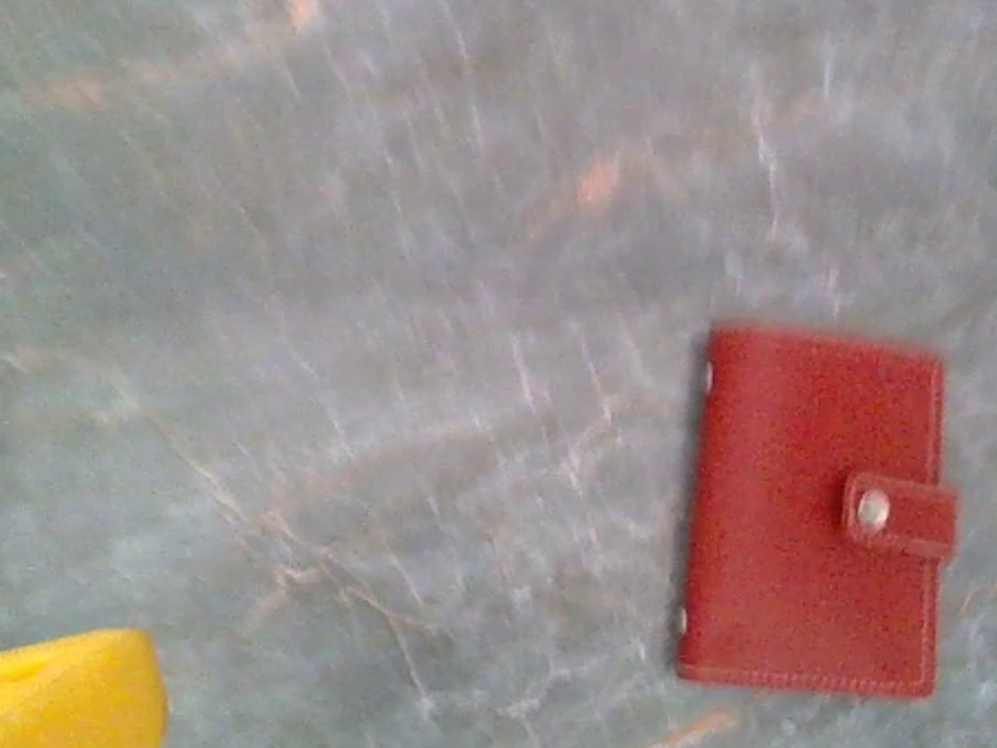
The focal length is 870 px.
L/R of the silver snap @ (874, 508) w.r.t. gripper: right
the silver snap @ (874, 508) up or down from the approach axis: down
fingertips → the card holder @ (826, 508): 17.9 cm
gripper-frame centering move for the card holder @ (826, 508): right 7.2 cm / down 8.7 cm
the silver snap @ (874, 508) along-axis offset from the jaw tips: 13.7 cm
